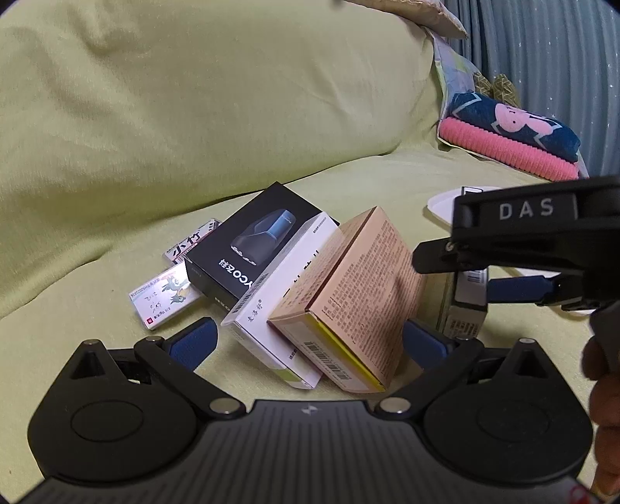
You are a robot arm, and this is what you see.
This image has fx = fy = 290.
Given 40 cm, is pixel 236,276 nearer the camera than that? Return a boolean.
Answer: true
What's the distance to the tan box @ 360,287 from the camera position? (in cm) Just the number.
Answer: 15.9
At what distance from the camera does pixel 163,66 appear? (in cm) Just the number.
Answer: 32.3
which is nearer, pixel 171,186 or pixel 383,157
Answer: pixel 171,186
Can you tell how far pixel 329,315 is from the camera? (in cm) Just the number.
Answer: 13.7
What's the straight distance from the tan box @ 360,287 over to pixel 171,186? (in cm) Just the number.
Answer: 37.0
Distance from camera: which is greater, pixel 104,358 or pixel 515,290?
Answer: pixel 515,290
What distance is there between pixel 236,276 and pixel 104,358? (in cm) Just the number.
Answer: 15.6
